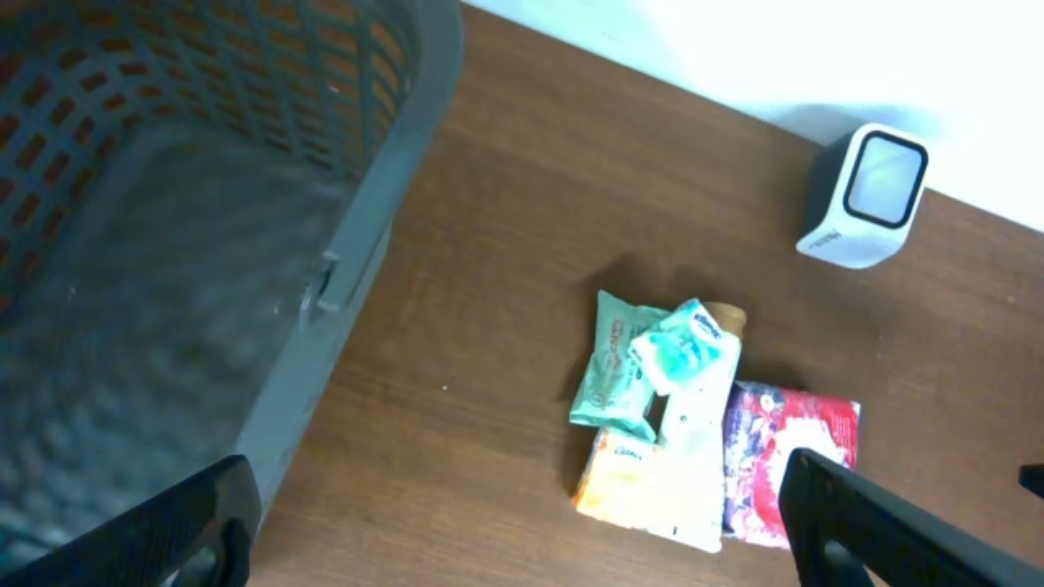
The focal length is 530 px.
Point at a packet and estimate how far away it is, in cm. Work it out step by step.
Pixel: (614, 397)
Edge pixels: (612, 427), (640, 306)
Size in pixels = sqrt((640 - 612)^2 + (427 - 306)^2) = 124 px
Real size: about 11.3 cm
Distance = focal length * real size / size in pixels = 530 * 11.3 / 124 = 48.3 cm
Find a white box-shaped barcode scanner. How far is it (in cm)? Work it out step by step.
Pixel: (868, 170)
Edge pixels: (839, 265), (885, 127)
Size in pixels = sqrt((885 - 839)^2 + (265 - 127)^2) = 145 px
Real size: about 14.2 cm
Distance = focal length * real size / size in pixels = 530 * 14.2 / 145 = 51.9 cm
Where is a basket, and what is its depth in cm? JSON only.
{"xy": [219, 123], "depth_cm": 44.1}
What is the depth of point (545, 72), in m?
0.562
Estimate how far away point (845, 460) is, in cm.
45.9
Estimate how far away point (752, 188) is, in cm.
57.7
